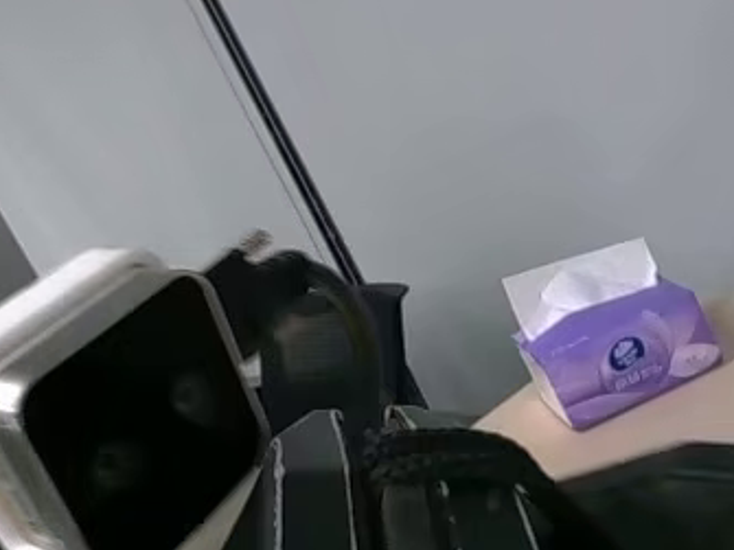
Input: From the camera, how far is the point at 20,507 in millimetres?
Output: The camera is 127 mm from the point at 20,507.
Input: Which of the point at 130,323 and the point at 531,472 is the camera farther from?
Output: The point at 130,323.
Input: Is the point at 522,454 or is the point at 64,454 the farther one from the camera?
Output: the point at 64,454
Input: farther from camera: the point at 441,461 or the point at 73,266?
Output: Looks like the point at 73,266.
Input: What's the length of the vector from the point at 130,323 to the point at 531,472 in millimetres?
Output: approx 77 mm
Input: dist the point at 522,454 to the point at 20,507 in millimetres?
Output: approx 82 mm
